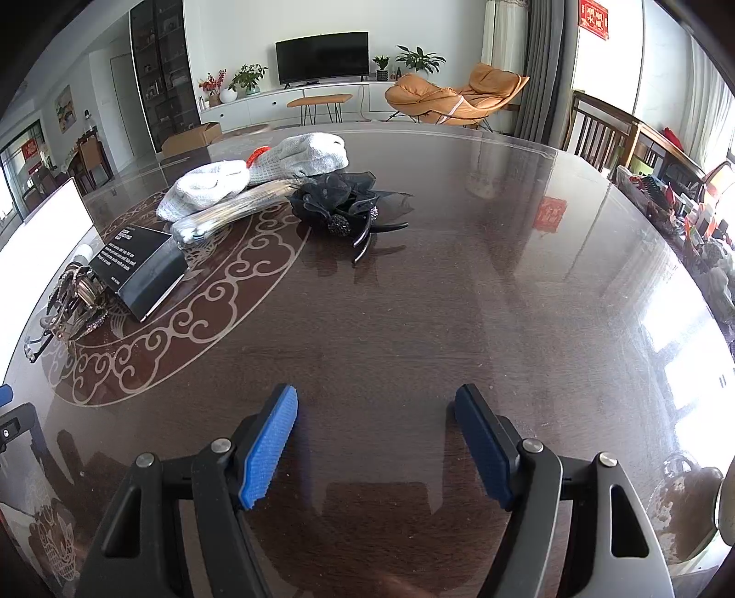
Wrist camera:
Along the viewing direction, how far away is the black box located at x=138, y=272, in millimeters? Depth: 134 millimeters.
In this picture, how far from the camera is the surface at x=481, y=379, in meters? That's 0.125 meters.
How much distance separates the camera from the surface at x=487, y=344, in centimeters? 13.7 centimeters from the camera.
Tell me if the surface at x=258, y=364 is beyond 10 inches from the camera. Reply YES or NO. NO
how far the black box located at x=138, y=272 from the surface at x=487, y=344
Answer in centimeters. The distance is about 21.2 centimeters.
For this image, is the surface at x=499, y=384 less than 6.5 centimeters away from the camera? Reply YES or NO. NO
